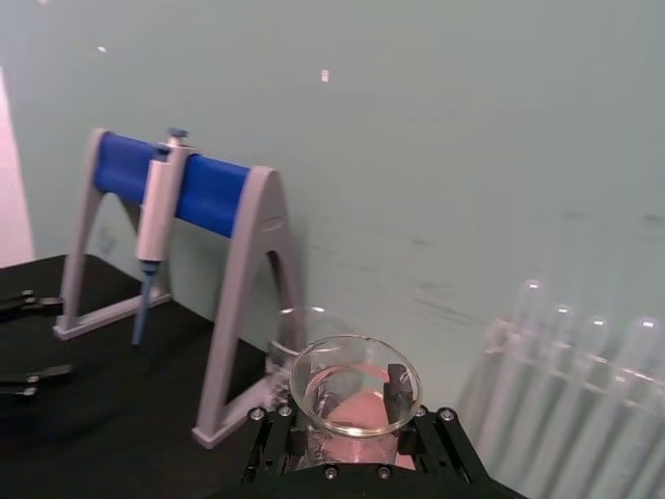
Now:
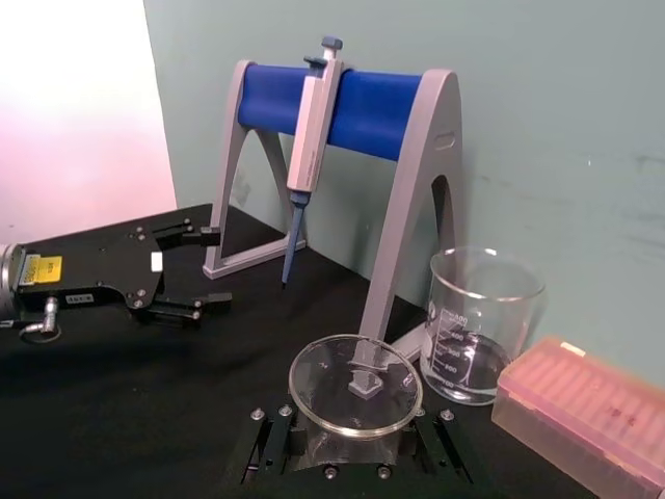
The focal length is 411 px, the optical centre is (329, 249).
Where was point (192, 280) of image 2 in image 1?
[39, 344]
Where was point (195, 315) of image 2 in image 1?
[29, 391]
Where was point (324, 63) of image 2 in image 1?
[169, 150]
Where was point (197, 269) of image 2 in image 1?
[48, 331]
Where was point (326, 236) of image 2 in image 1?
[190, 290]
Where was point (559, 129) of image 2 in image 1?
[365, 213]
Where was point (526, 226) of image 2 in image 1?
[348, 287]
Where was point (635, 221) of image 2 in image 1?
[418, 287]
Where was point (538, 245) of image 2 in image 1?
[358, 303]
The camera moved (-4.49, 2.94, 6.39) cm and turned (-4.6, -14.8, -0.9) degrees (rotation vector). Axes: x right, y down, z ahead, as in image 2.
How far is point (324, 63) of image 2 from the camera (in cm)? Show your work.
Same point in image 1: (169, 150)
Lens distortion: small
With the camera's turn undone = (169, 150) rotated by (4.6, 14.8, 0.9) degrees = (282, 120)
Shift in y = 120 - 63 = 57 px
Pixels from centre = 120 - 249 = -129 px
Depth = (focal length * move down - pixels from centre * move ahead) / shift = (411 * 2.94 - (-129) * 6.39) / 57 = (1208.34 - (-824.31)) / 57 = 2032.65 / 57 = 35.7 cm
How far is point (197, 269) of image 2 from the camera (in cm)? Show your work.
Same point in image 1: (48, 331)
Lens distortion: small
With the camera's turn undone = (48, 331) rotated by (4.6, 14.8, 0.9) degrees = (184, 286)
Shift in y = 286 - 269 = 17 px
Pixels from centre = 286 - 249 = 37 px
Depth = (focal length * move down - pixels from centre * move ahead) / shift = (411 * 2.94 - 37 * 6.39) / 17 = (1208.34 - 236.43) / 17 = 971.91 / 17 = 57.2 cm
